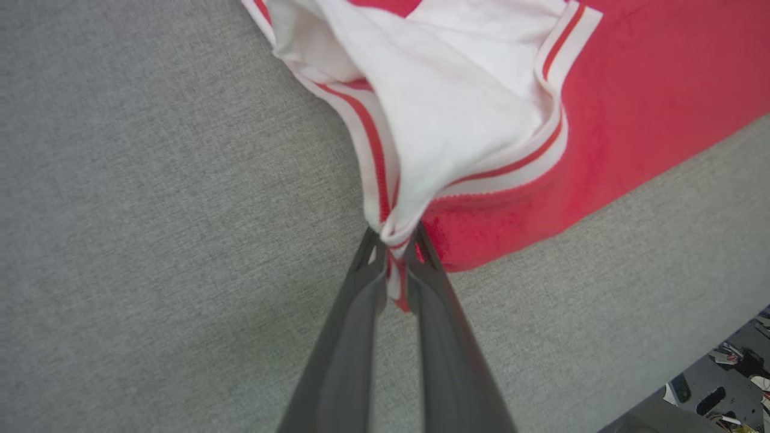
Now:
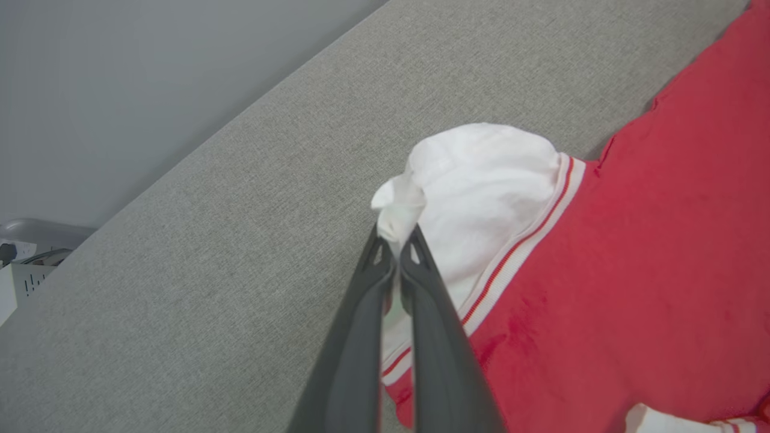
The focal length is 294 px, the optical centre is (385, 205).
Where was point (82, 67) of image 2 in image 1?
out of view
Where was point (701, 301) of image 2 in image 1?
[661, 33]
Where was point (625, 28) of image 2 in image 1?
out of view
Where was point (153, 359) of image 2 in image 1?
out of view
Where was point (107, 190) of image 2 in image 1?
out of view
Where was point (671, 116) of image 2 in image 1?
out of view
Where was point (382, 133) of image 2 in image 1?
out of view
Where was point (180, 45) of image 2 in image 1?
out of view
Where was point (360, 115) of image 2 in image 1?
out of view
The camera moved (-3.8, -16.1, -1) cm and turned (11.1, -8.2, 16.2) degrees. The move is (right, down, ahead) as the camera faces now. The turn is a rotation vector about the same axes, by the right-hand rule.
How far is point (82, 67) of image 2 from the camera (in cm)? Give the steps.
Same point in image 1: out of view, so can't triangulate
Depth by eye: about 29.5 cm
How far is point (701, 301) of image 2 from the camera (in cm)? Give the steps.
Same point in image 1: (661, 33)
Lens distortion: too large to triangulate
Depth by eye: about 15.9 cm
